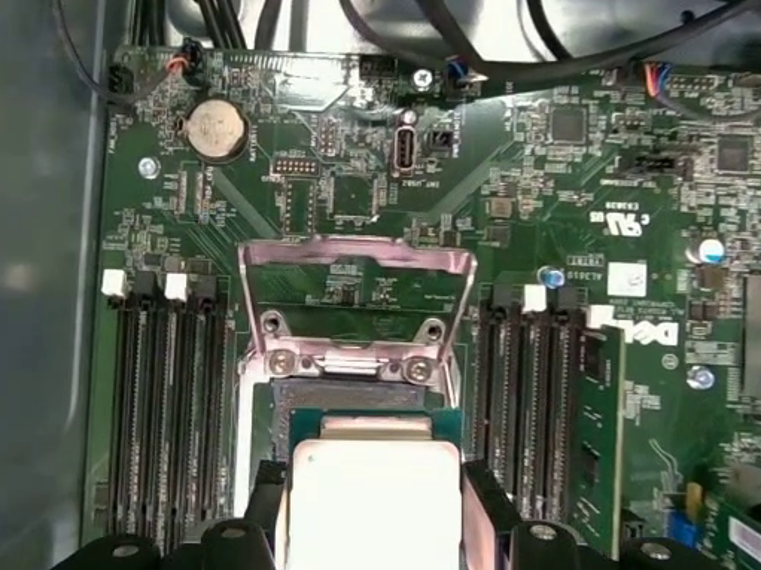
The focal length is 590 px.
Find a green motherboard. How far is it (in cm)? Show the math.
Pixel: (574, 235)
Endpoints: (105, 297), (748, 310)
Apparent span = sqrt((748 - 105)^2 + (310 - 297)^2) = 643 px
Actual span ≈ 21.9 cm
Distance = focal length * actual span / apparent span = 590 * 21.9 / 643 = 20.1 cm
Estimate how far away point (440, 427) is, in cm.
14.9
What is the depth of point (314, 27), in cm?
22.4
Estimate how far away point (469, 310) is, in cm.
20.3
